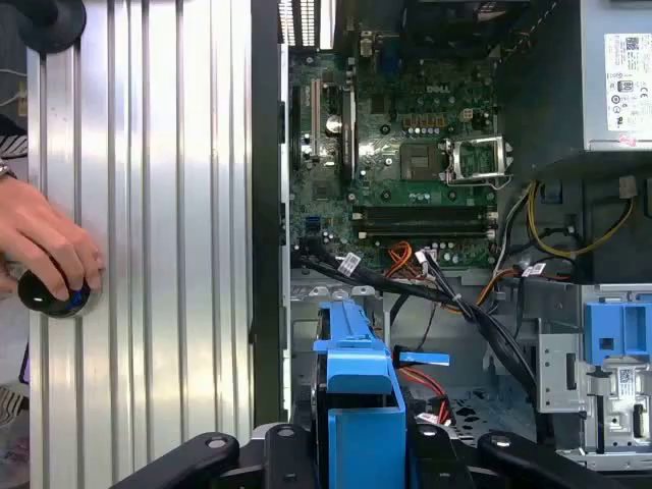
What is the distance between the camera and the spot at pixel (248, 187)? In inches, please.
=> Roughly 19 in from the viewpoint.
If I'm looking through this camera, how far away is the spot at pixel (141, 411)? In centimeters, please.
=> Maybe 46 cm.
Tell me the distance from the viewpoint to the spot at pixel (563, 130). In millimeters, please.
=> About 342 mm.
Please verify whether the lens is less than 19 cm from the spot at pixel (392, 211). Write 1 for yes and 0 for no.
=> 0
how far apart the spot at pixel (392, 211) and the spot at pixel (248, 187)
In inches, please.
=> I get 7 in.
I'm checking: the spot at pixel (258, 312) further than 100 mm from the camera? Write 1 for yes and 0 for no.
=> 1
